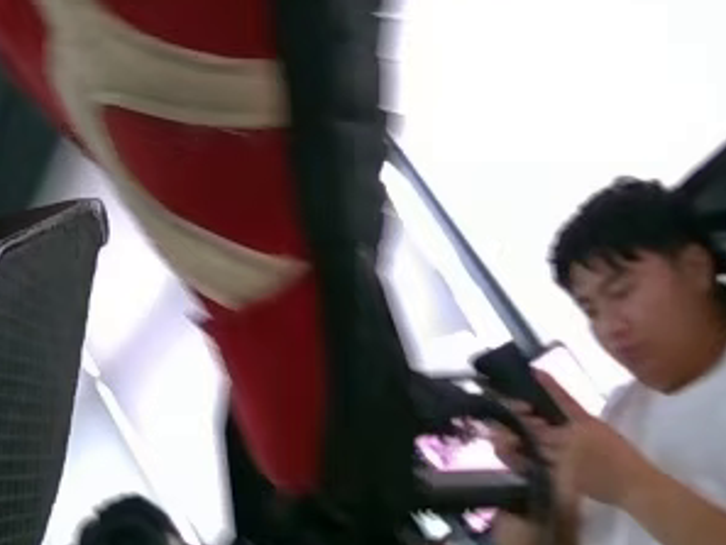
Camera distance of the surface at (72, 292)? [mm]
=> About 97 millimetres
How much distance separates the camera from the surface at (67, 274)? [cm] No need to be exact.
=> About 10 centimetres
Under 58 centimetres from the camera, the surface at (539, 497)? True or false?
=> True
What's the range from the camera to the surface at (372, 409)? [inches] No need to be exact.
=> About 8 inches
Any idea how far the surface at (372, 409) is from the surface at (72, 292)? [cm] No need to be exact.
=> About 11 centimetres
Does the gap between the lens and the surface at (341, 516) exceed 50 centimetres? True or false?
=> False
